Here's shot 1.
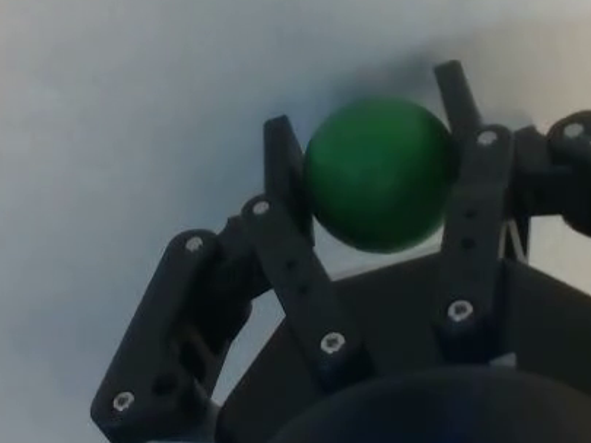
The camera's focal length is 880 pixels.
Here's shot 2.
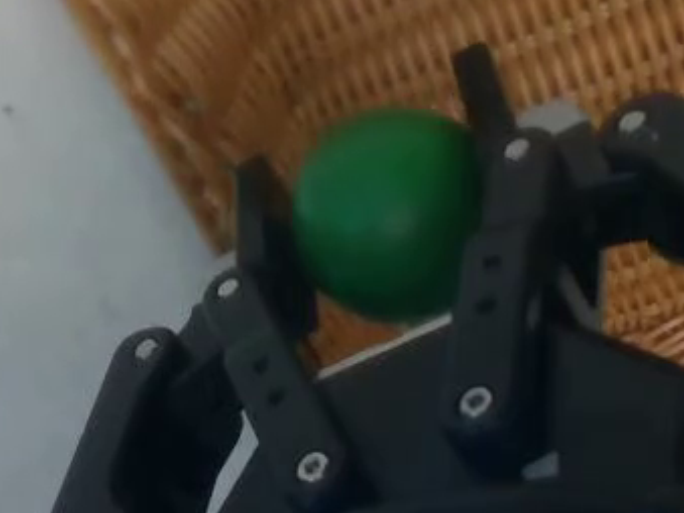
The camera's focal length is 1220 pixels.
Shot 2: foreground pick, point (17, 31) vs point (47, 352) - point (17, 31)
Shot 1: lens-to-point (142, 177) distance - 12.3 in
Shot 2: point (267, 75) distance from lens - 14.7 in
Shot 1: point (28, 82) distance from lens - 11.4 in
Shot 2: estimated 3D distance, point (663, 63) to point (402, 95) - 3.2 in
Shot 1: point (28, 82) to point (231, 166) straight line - 2.8 in
